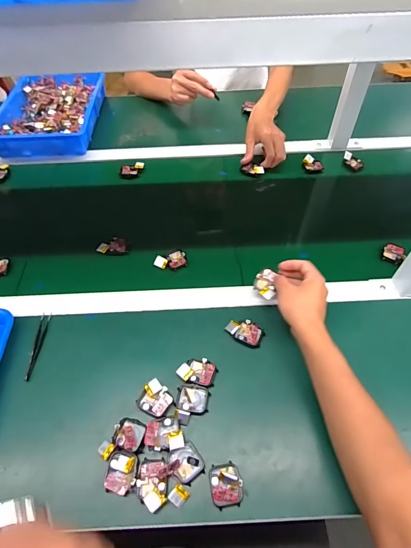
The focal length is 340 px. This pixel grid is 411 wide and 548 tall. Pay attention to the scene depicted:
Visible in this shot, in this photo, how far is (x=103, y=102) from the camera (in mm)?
993

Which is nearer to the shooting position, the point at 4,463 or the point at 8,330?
the point at 4,463

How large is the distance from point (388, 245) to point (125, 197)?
37.75 inches

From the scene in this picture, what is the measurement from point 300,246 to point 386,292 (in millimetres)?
174

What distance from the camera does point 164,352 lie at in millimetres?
517

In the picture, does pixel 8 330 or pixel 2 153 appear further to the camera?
pixel 2 153

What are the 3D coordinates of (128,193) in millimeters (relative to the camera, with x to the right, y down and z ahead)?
(-293, -309, 1291)

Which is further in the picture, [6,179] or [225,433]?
[6,179]

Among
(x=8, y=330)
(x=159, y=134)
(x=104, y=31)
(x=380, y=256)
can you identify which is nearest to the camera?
(x=104, y=31)

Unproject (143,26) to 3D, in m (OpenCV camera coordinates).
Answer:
(-0.053, -0.211, 0.287)

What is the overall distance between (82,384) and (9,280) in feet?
0.855

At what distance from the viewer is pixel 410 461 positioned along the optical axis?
13.86 inches

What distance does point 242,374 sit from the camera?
1.649ft

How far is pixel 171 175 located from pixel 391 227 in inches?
21.97

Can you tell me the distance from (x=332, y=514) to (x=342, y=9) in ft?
1.689

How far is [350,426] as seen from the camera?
0.394 m

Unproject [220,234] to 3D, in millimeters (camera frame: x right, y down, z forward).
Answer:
(57, -149, 1276)

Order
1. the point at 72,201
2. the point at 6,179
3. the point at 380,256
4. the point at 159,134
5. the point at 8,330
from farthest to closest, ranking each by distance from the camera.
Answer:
the point at 72,201 → the point at 159,134 → the point at 6,179 → the point at 380,256 → the point at 8,330

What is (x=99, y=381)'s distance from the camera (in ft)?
1.653

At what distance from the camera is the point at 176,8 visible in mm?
278

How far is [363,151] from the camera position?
2.644ft

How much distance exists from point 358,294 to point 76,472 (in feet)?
1.676

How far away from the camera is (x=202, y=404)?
47.8cm
